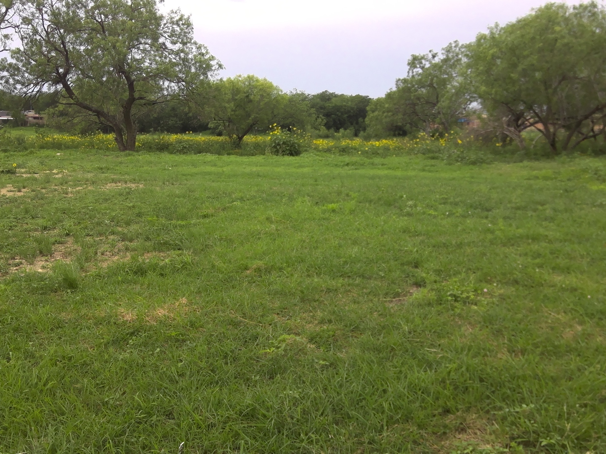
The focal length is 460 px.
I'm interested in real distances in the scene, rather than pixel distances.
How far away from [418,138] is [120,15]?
49.6 ft

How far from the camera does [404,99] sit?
2975 centimetres

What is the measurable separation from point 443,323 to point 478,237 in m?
2.56

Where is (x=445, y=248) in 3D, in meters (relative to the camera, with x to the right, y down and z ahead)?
(1.62, 0.25, 5.23)

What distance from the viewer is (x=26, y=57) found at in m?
18.8

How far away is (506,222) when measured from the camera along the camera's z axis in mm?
6397

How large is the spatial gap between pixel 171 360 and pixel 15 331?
4.29 ft

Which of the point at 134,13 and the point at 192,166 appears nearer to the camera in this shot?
the point at 192,166

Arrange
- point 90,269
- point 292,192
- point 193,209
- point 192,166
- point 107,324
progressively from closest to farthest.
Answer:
1. point 107,324
2. point 90,269
3. point 193,209
4. point 292,192
5. point 192,166

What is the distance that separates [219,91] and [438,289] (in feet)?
66.5

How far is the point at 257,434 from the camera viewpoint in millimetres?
2293

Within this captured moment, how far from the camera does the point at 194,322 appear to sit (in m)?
3.46

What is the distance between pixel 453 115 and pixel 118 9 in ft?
62.2

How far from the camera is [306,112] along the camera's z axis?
111ft

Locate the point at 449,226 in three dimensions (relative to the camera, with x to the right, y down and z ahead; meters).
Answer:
(1.98, 0.00, 6.18)

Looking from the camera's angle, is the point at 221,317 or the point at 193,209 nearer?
the point at 221,317

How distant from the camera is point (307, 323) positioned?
347 cm

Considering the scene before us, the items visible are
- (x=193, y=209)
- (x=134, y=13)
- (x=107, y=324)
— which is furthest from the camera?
(x=134, y=13)

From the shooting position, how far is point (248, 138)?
27163 millimetres

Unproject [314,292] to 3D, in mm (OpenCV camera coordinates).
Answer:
(106, 578, 4019)

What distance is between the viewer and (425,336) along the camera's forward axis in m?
3.23

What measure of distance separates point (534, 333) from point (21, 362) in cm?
338

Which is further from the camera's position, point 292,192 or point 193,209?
point 292,192
